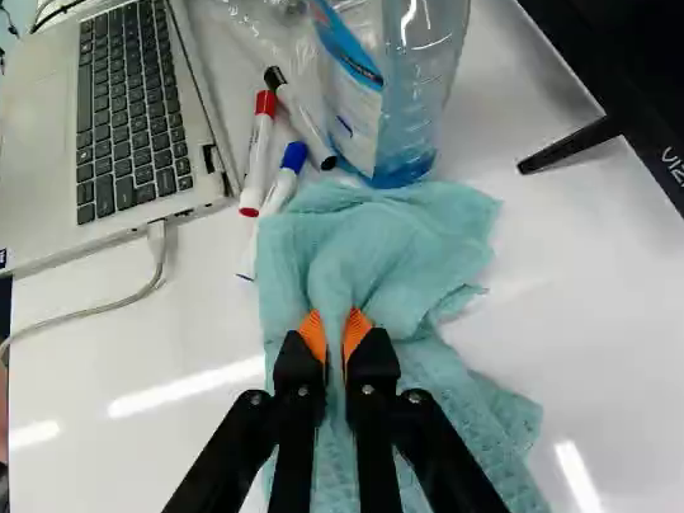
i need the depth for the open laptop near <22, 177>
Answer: 26.4 centimetres
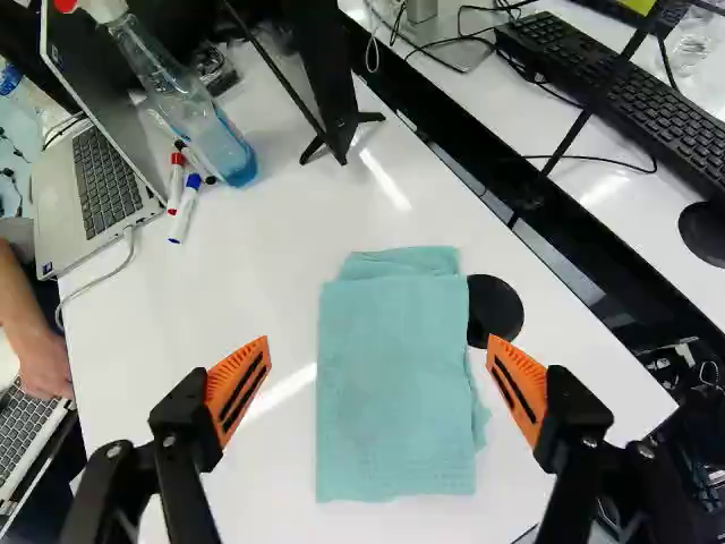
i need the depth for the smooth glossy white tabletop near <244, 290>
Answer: 36.1 centimetres
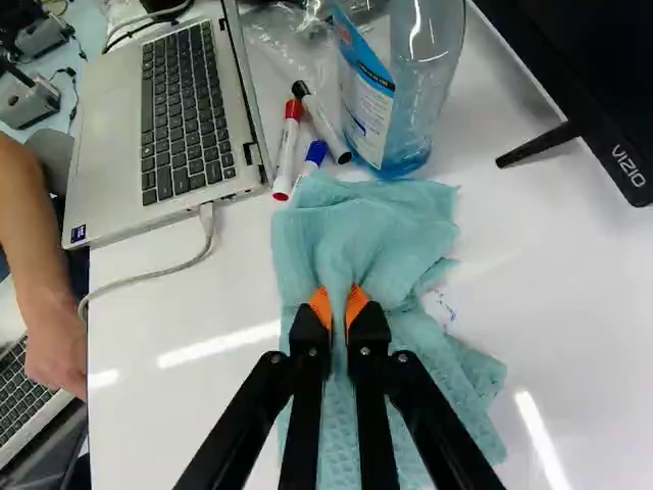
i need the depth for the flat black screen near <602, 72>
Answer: 15.9 centimetres
